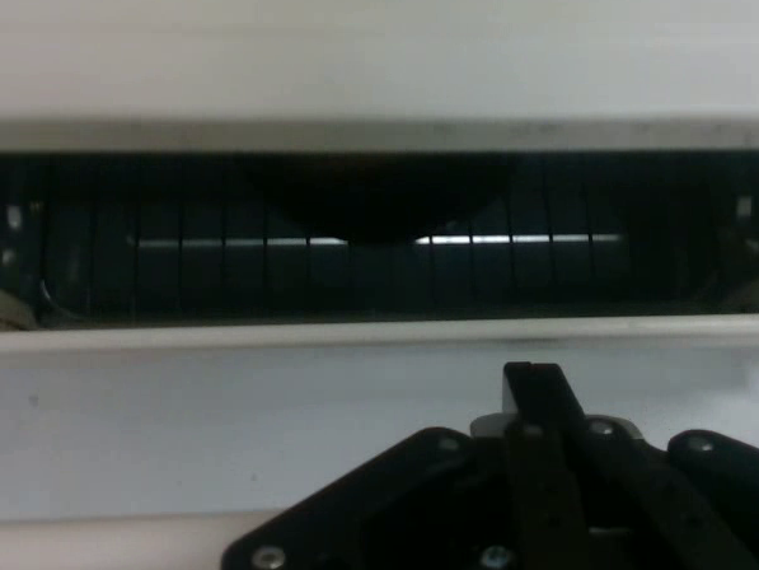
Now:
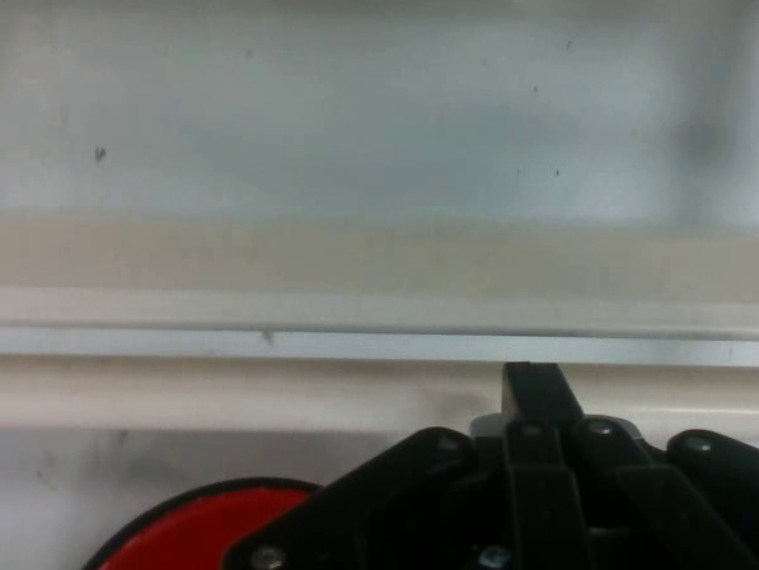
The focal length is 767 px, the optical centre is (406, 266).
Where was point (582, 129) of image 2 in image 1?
hidden
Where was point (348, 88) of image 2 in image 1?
hidden
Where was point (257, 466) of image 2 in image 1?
out of view
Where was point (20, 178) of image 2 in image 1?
out of view
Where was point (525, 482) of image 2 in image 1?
on the gripper
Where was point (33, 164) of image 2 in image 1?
out of view
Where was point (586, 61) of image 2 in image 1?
hidden
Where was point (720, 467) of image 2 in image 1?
on the gripper
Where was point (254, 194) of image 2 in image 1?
out of view
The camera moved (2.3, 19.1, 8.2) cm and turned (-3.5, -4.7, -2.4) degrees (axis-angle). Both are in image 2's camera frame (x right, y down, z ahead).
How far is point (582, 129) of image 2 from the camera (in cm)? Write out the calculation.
Match in image 1: hidden, so can't triangulate
Depth by eye ≈ 36.1 cm
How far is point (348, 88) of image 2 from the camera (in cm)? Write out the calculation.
Match in image 1: hidden, so can't triangulate
Depth by eye ≈ 36.5 cm
